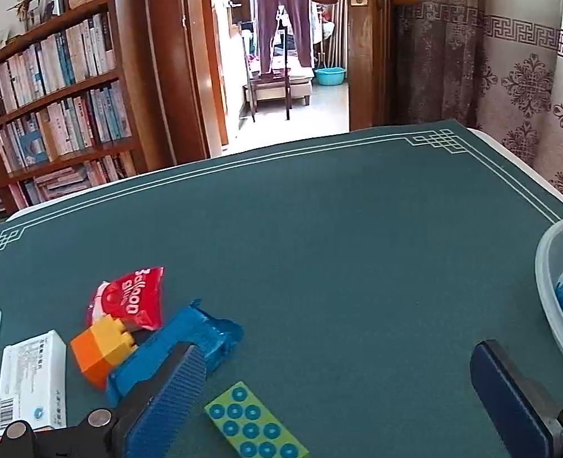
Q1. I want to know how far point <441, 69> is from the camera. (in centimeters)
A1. From the viewpoint of this photo, point <441, 69> is 70.6 cm away.

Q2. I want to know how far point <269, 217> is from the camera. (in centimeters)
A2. From the viewpoint of this photo, point <269, 217> is 33.7 cm away.

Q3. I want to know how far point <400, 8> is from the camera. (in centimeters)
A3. From the viewpoint of this photo, point <400, 8> is 75.5 cm away.

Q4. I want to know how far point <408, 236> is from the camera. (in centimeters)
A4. From the viewpoint of this photo, point <408, 236> is 29.3 cm away.

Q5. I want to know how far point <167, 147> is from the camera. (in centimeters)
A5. From the viewpoint of this photo, point <167, 147> is 128.6 cm away.

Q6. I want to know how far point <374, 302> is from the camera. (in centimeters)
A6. From the viewpoint of this photo, point <374, 302> is 24.1 cm away.

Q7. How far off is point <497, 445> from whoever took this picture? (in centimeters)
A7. The estimated depth of point <497, 445> from the camera is 14.1 cm.

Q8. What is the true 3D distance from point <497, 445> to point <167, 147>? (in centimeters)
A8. From point <497, 445> to point <167, 147> it is 135.5 cm.

